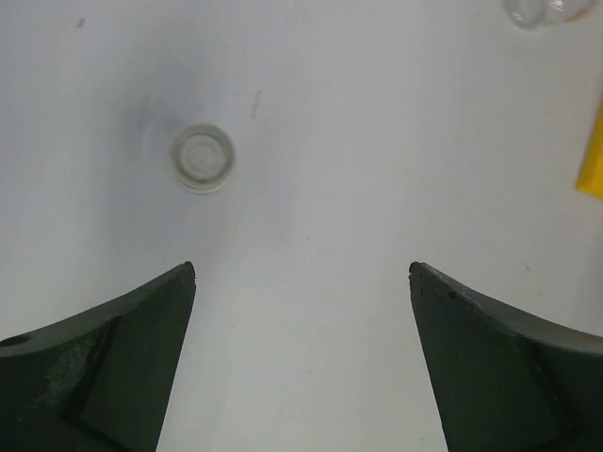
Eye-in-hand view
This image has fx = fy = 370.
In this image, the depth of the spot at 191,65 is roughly 29.0cm.
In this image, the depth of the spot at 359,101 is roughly 33.3cm.
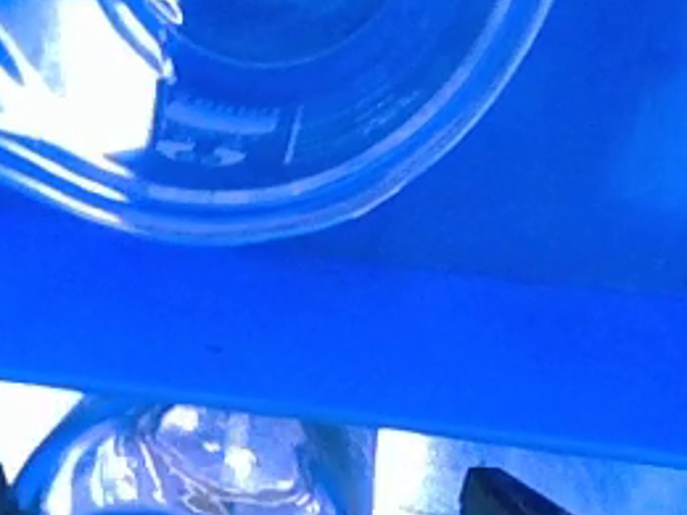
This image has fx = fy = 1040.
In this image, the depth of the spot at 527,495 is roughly 12.9cm.
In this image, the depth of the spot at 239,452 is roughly 12.1cm.
